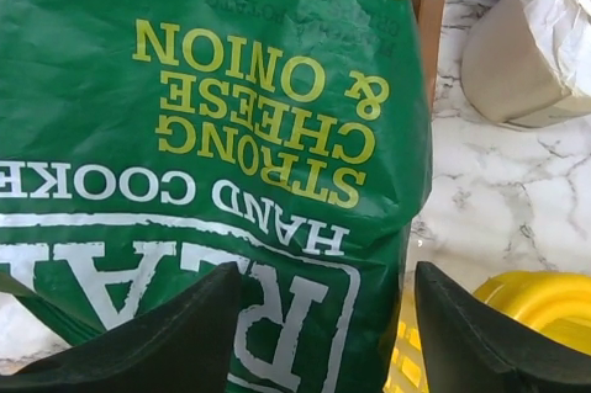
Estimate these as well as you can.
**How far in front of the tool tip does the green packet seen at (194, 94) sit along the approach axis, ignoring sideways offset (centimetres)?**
3.1 cm

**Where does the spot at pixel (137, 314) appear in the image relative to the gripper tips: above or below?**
Below

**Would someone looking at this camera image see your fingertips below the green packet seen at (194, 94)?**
Yes

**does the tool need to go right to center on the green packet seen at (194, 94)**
No

